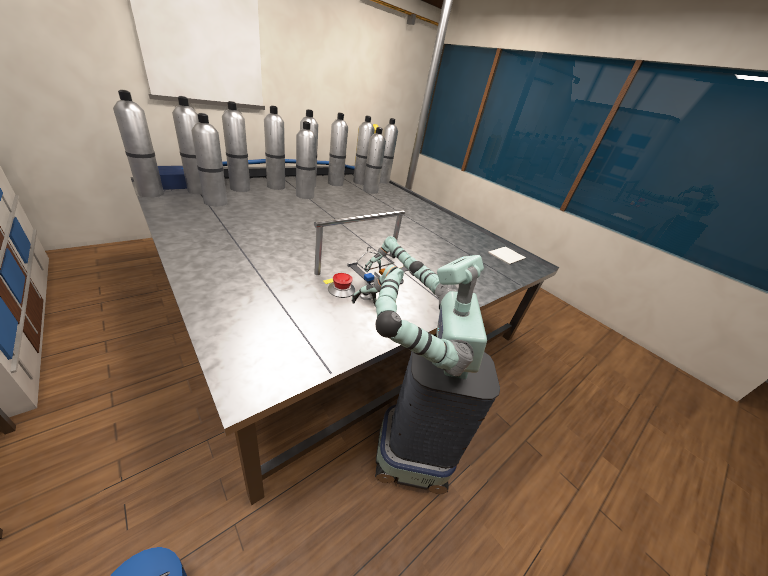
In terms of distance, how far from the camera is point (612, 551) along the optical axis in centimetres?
173.1

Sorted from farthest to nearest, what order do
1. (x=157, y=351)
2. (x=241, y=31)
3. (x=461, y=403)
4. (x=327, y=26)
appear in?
(x=327, y=26) > (x=241, y=31) > (x=157, y=351) > (x=461, y=403)

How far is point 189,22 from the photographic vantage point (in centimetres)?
278.7

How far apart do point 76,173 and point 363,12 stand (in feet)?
11.65

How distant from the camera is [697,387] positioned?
9.857 feet

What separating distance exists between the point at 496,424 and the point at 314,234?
6.642ft

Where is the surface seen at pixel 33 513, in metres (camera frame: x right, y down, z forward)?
(-1.676, 1.078, 1.457)

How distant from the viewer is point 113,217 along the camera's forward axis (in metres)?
3.24

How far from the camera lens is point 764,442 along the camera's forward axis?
257.3cm

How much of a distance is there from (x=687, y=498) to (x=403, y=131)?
17.010 ft

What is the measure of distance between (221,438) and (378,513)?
1039 millimetres

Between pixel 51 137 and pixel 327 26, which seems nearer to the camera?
pixel 51 137

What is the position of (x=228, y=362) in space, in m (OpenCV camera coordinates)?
(-0.677, 0.324, 1.326)

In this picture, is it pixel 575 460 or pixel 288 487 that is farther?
pixel 575 460

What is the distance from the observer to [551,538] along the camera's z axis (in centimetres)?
173.3

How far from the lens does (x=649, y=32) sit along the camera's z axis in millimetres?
2782

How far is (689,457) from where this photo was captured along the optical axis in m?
2.33

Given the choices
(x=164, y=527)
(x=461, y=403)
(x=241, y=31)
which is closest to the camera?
(x=461, y=403)

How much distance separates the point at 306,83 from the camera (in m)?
3.69

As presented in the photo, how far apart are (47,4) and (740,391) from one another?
6.74 meters

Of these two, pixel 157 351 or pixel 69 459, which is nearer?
pixel 69 459

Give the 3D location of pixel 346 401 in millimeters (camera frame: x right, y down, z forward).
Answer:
(-274, 830, 2229)

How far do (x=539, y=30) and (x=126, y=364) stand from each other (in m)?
5.14
